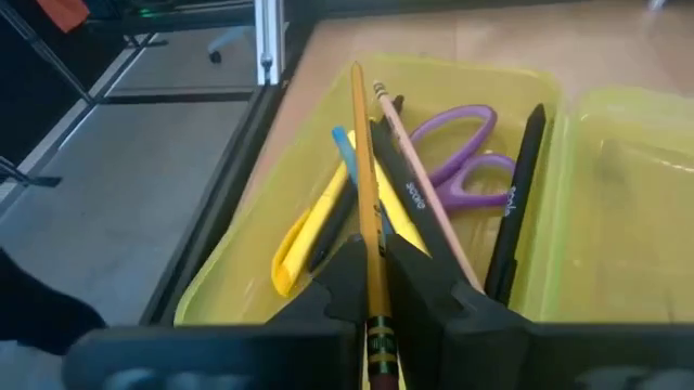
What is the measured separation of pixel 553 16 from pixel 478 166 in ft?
0.593

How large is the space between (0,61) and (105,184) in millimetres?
738

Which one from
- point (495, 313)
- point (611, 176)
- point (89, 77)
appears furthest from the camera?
point (89, 77)

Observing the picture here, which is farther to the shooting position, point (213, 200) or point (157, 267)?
point (157, 267)

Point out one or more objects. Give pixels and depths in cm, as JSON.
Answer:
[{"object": "lid", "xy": [640, 185], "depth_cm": 18.6}, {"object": "wood-coloured pencil", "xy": [424, 181], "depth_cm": 17.2}, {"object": "yellow pencil", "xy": [364, 163], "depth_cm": 12.6}, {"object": "open box", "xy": [241, 244], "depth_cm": 20.5}, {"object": "black pen", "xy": [516, 206], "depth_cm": 17.8}, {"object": "yellow marker", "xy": [300, 244], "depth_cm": 18.5}]

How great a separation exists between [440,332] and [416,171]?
121 mm

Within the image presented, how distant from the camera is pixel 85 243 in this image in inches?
50.74

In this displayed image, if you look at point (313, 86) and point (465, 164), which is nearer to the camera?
point (465, 164)

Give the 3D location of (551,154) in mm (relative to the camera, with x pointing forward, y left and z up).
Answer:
(193, -114, 22)

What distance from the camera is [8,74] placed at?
154.0cm

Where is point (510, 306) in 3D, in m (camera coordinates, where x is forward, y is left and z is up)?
(0.158, -0.075, -0.052)

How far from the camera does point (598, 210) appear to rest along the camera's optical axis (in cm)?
18.2

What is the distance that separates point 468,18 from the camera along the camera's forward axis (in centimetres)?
31.0

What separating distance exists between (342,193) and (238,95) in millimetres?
1584

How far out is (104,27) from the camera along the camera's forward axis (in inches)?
16.08

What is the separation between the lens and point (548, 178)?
0.610 ft

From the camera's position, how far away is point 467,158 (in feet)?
0.680

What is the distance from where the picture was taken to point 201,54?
1918 millimetres
